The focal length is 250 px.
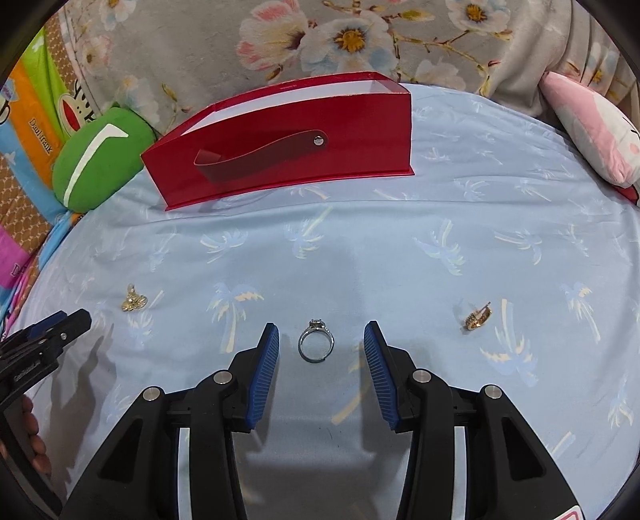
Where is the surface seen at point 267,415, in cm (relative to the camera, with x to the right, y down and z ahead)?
(-2.8, 7.6, 11.1)

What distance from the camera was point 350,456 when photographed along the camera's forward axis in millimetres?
91

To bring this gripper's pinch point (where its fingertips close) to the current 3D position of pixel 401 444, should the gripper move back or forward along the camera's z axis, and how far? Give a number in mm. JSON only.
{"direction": "back", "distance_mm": 39}

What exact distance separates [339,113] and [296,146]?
54 mm

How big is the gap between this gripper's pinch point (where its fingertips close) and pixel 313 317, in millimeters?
20

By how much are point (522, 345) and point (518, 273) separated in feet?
0.19

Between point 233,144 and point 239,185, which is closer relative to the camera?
point 233,144

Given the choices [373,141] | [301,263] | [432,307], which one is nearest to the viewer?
[432,307]

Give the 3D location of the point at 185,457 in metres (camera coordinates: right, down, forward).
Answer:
(-0.076, 0.105, 0.093)

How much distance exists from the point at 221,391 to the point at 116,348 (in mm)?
165

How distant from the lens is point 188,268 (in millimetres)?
197

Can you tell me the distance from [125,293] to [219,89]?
0.56 m

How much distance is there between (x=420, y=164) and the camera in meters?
0.26

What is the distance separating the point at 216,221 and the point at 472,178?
0.921ft

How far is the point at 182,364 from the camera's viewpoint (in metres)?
0.14

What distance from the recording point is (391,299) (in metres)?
0.15

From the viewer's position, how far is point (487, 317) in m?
0.12

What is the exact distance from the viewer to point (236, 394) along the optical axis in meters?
0.07

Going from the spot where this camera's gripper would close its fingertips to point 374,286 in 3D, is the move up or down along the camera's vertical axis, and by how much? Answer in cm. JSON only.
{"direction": "up", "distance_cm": 2.6}

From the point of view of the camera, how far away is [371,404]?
4.24 inches

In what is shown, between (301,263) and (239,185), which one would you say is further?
(239,185)

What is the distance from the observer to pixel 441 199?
20.7 centimetres

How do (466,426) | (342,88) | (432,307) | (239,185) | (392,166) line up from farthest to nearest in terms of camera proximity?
(342,88), (239,185), (392,166), (432,307), (466,426)

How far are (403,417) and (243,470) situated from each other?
90 millimetres

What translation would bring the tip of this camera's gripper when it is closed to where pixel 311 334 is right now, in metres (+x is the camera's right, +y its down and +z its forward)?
(-0.007, 0.001, 0.011)

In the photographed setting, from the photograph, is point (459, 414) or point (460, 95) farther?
point (460, 95)

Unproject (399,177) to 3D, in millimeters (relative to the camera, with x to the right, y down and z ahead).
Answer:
(82, -97, 242)
